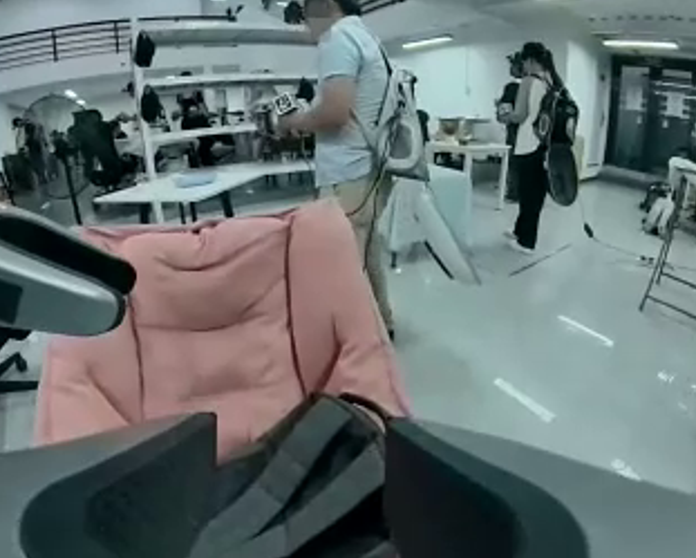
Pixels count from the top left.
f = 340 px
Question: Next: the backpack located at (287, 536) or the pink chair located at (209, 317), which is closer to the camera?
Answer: backpack

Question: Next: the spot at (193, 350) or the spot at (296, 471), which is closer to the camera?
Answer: spot at (296, 471)

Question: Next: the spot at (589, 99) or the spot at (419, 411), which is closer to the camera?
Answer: spot at (419, 411)

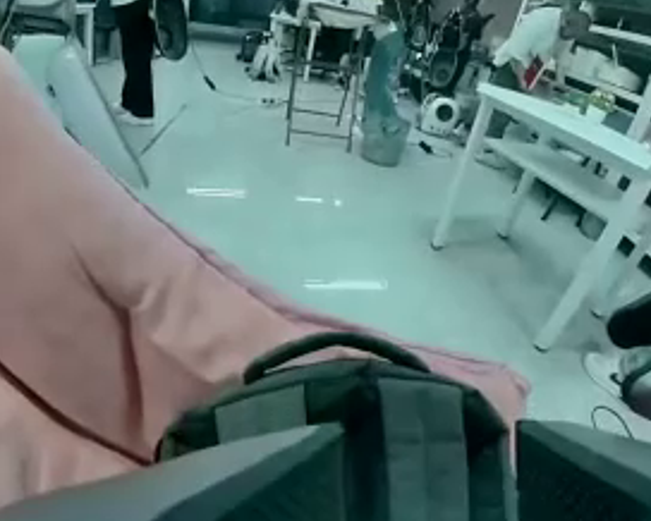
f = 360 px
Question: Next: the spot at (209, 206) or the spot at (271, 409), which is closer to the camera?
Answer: spot at (271, 409)

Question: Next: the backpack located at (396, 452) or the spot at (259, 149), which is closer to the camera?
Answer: backpack located at (396, 452)

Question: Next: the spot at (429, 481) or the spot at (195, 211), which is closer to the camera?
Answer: spot at (429, 481)

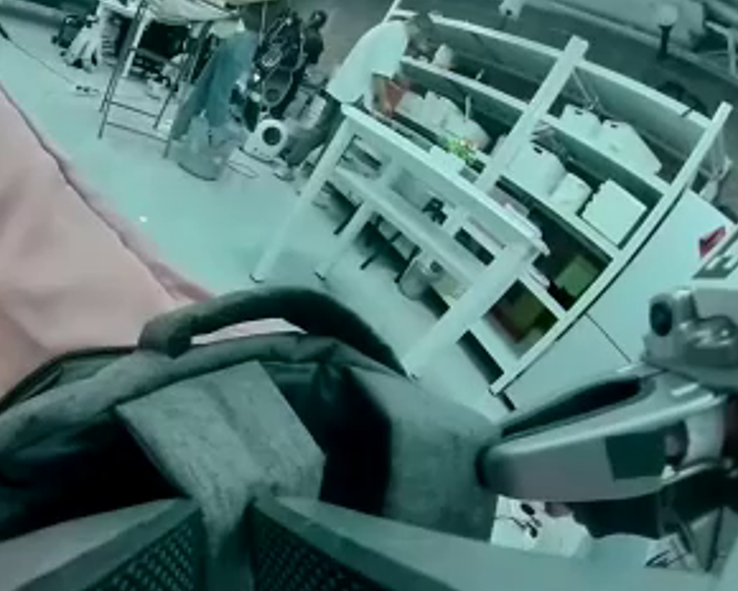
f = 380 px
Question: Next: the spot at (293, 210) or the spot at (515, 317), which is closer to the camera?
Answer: spot at (293, 210)

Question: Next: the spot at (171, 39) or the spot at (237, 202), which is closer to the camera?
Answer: spot at (237, 202)

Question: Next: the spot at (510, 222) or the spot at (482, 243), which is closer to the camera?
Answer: spot at (510, 222)

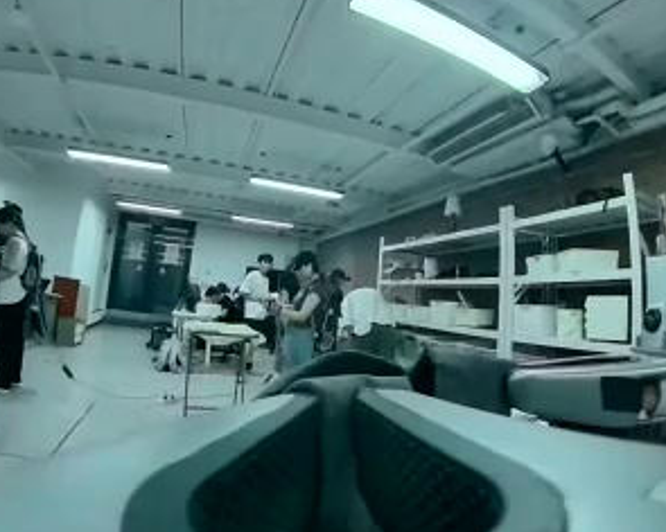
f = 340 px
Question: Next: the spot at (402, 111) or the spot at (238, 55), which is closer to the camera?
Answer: spot at (238, 55)

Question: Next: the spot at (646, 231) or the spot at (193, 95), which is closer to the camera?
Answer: spot at (646, 231)

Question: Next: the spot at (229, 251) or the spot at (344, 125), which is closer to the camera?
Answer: spot at (344, 125)

